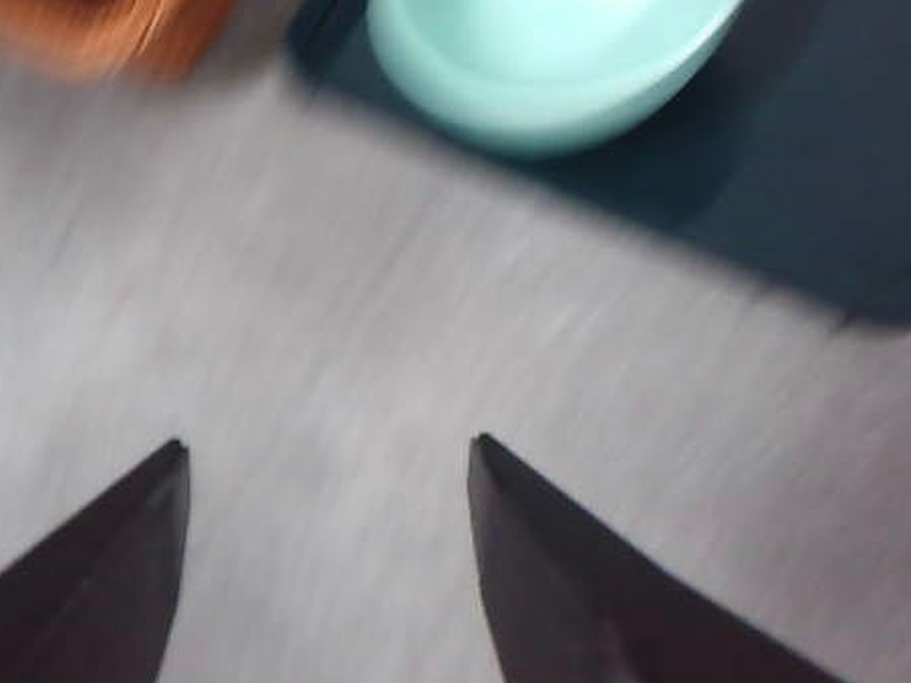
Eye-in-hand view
**Question:** Would the fingertips undershoot the dark tray at (799, 162) if the gripper advanced 24 cm?
**Answer:** no

**Question:** In the frame, are the jaws right or left of the dark tray at (799, 162)?
**Answer:** left

